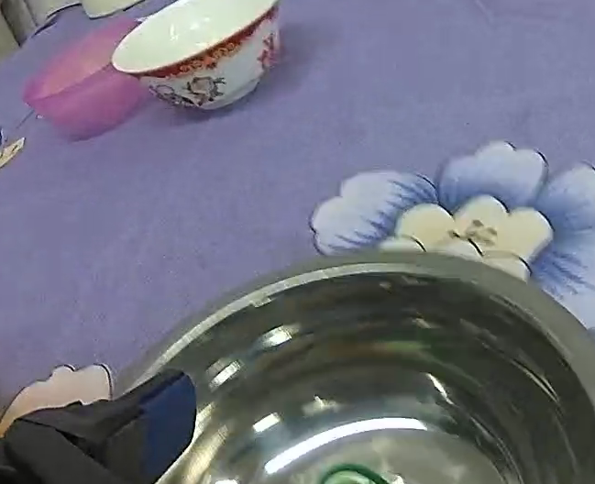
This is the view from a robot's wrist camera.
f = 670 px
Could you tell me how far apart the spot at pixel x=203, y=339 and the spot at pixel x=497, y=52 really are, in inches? 9.8 in
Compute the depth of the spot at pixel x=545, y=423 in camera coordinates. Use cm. 12.4 cm
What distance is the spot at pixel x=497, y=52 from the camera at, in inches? 13.4 in
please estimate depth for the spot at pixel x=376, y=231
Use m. 0.272 m
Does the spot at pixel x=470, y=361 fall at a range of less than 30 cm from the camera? yes
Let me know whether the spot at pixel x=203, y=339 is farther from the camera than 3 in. yes
